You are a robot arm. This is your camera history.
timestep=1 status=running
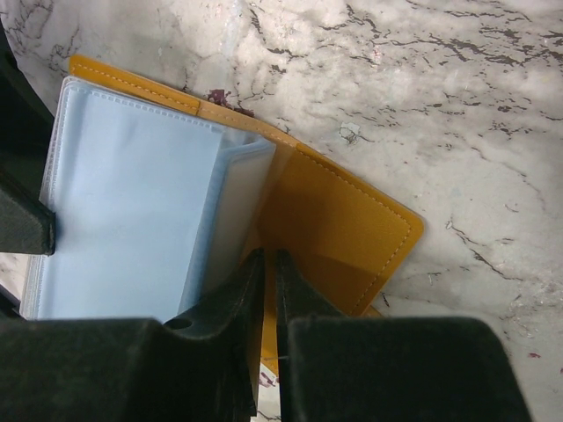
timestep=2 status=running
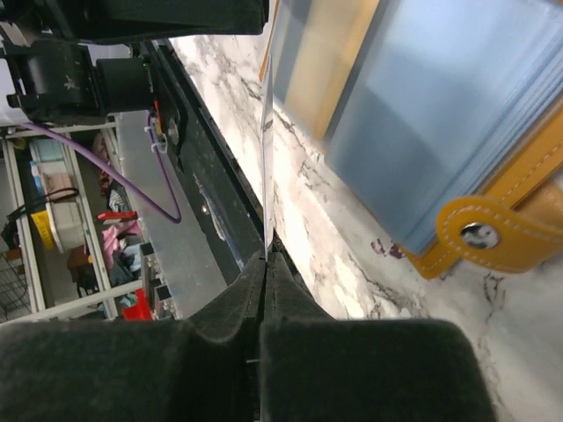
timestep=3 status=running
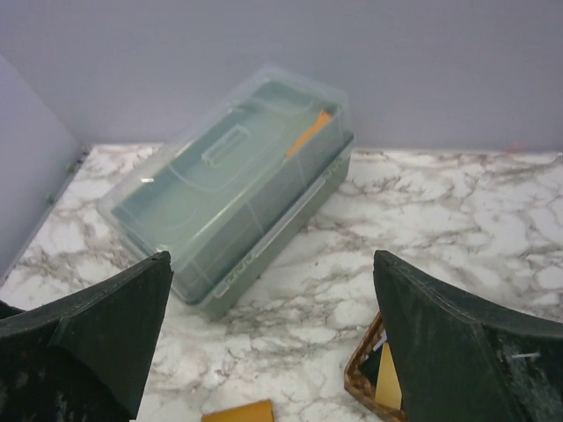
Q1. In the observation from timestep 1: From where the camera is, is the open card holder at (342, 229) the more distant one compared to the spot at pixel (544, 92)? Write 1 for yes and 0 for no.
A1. 1

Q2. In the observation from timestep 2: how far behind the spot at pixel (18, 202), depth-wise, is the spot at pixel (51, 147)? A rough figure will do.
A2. 330 mm

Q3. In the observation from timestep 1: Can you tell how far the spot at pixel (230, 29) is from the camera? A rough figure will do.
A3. 142 mm

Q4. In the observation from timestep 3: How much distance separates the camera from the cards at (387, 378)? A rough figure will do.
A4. 496 mm

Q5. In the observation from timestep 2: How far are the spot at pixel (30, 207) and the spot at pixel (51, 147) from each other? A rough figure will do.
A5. 584 mm

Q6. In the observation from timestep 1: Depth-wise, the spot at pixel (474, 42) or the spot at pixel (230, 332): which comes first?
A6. the spot at pixel (230, 332)

